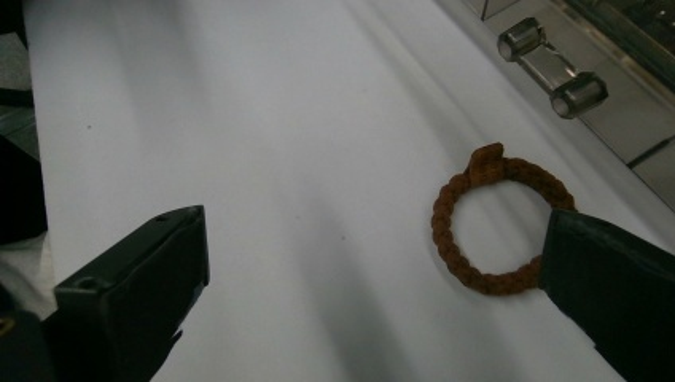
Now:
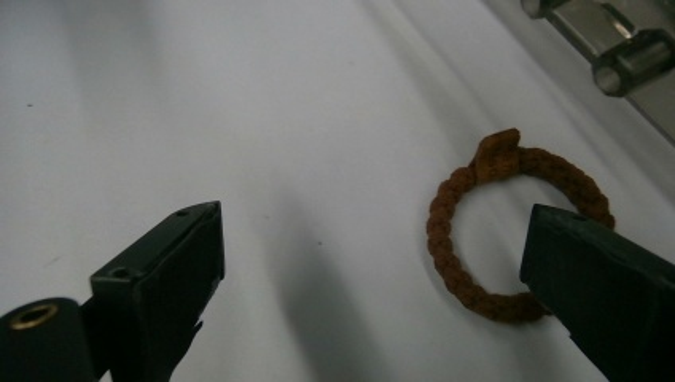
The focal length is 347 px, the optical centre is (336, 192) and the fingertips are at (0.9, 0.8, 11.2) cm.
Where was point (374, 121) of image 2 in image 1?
[385, 137]
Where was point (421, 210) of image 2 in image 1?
[426, 209]
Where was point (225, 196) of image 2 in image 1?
[260, 200]
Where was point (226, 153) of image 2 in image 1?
[261, 164]
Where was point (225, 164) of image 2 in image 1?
[260, 173]
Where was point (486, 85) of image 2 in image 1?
[475, 108]
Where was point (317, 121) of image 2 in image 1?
[337, 137]
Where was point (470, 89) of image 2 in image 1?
[462, 112]
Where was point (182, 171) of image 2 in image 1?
[223, 179]
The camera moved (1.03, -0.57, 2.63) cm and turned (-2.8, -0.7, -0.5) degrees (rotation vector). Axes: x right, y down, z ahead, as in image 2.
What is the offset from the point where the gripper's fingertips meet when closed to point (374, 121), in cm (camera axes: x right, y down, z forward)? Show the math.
Match in image 1: (385, 137)
Lens distortion: small
With the camera's turn undone = (385, 137) rotated by (2.8, 0.7, 0.5) degrees = (390, 120)
Parallax in x = 390 - 374 = 16 px
Pixels from centre = 390 - 336 = 54 px
Depth = (focal length * move right - pixels from centre * move ahead) / parallax = (347 * 1.03 - 54 * 2.63) / 16 = (357.41 - 142.02) / 16 = 215.39 / 16 = 13.5 cm
Right of the camera = (x - centre x) * depth / focal length = (374 - 336) * 13.5 / 347 = 1.5 cm
Down from the camera = (y - centre y) * depth / focal length = (121 - 192) * 13.5 / 347 = -2.8 cm
From the fingertips = (right, down, depth) - fingertips = (1.5, -2.8, 13.5) - (0.9, 0.8, 11.2) = (0.6, -3.6, 2.3) cm
Would closing now pinch that exact spot? no
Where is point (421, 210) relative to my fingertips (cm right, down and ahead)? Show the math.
Match in image 1: (426, 209)
Lens distortion: small
With the camera's turn undone = (426, 209) rotated by (2.8, 0.7, 0.5) degrees = (430, 193)
Parallax in y = 193 - 210 = -17 px
Pixels from centre = 193 - 192 = 1 px
Depth = (focal length * move down - pixels from centre * move ahead) / parallax = (347 * (-0.57) - 1 * 2.63) / (-17) = (-197.79 - 2.63) / (-17) = -200.42 / (-17) = 11.8 cm
Right of the camera = (x - centre x) * depth / focal length = (421 - 336) * 11.8 / 347 = 2.9 cm
Down from the camera = (y - centre y) * depth / focal length = (210 - 192) * 11.8 / 347 = 0.6 cm
From the fingertips = (right, down, depth) - fingertips = (2.9, 0.6, 11.8) - (0.9, 0.8, 11.2) = (2.0, -0.2, 0.6) cm
Would closing now pinch that exact spot? maybe
